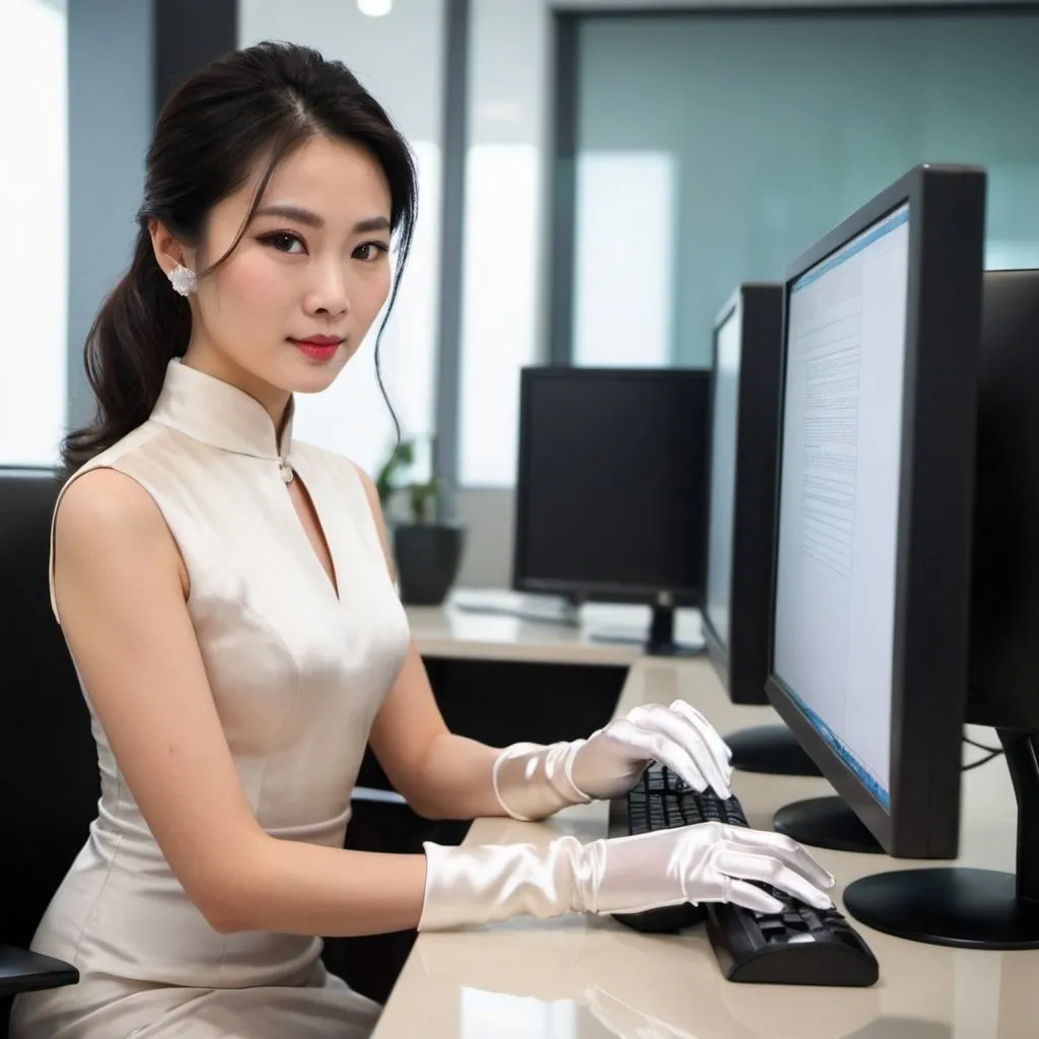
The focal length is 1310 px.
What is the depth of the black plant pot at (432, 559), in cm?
246.3
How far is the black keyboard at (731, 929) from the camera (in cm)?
76.1
